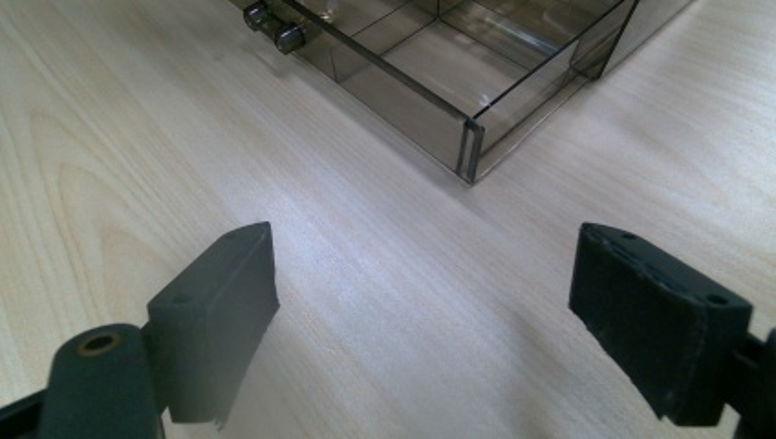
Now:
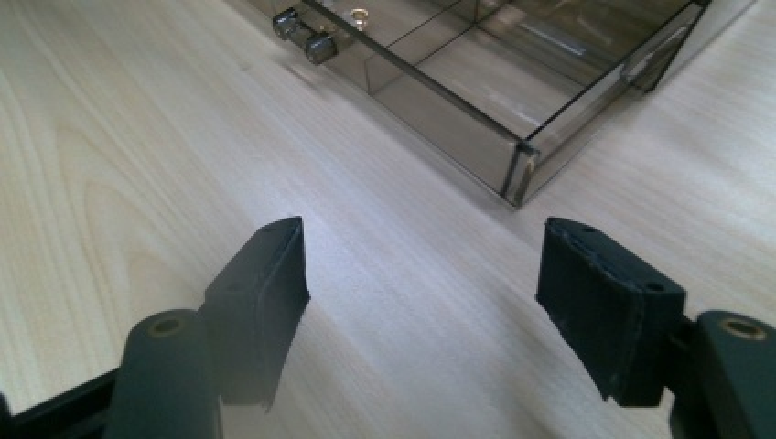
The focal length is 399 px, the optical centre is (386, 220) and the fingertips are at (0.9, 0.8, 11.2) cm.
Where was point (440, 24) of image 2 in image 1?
[403, 16]
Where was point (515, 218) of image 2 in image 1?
[469, 194]
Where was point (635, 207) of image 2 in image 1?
[579, 183]
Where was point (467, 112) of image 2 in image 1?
[423, 95]
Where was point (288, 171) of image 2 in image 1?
[257, 152]
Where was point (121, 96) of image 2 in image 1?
[95, 83]
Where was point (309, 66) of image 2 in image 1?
[279, 55]
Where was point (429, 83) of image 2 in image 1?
[389, 69]
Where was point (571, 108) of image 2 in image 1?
[519, 91]
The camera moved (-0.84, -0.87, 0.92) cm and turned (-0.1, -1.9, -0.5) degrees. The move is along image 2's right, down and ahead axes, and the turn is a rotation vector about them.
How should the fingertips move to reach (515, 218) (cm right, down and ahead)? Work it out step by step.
Match in image 1: (469, 194)
Lens distortion: small
With the camera's turn undone = (469, 194) rotated by (0.1, 1.9, 0.5) degrees = (483, 194)
Parallax in x = 483 − 515 = -32 px
Pixels from centre = 483 − 386 = 97 px
Depth = (focal length × move right − pixels from centre × move ahead) ÷ parallax = (399 × (-0.84) − 97 × 0.92) ÷ (-32) = (-335.16 − 89.24) ÷ (-32) = -424.4 ÷ (-32) = 13.3 cm
Right of the camera = (x − centre x) × depth ÷ focal length = (515 − 386) × 13.3 ÷ 399 = 4.3 cm
Down from the camera = (y − centre y) × depth ÷ focal length = (218 − 220) × 13.3 ÷ 399 = -0.1 cm
Offset = (right, down, depth) − fingertips = (4.3, -0.1, 13.3) − (0.9, 0.8, 11.2) = (3.4, -0.9, 2.1) cm
Between the fingers? no
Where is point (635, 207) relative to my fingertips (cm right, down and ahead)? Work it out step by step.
Match in image 1: (579, 183)
Lens distortion: small
With the camera's turn undone = (579, 183) rotated by (0.1, 1.9, 0.5) degrees = (596, 183)
Parallax in x = 596 − 635 = -39 px
Pixels from centre = 596 − 386 = 210 px
Depth = (focal length × move right − pixels from centre × move ahead) ÷ parallax = (399 × (-0.84) − 210 × 0.92) ÷ (-39) = (-335.16 − 193.2) ÷ (-39) = -528.36 ÷ (-39) = 13.5 cm
Right of the camera = (x − centre x) × depth ÷ focal length = (635 − 386) × 13.5 ÷ 399 = 8.4 cm
Down from the camera = (y − centre y) × depth ÷ focal length = (207 − 220) × 13.5 ÷ 399 = -0.4 cm
Offset = (right, down, depth) − fingertips = (8.4, -0.4, 13.5) − (0.9, 0.8, 11.2) = (7.5, -1.2, 2.3) cm
Between the fingers? no
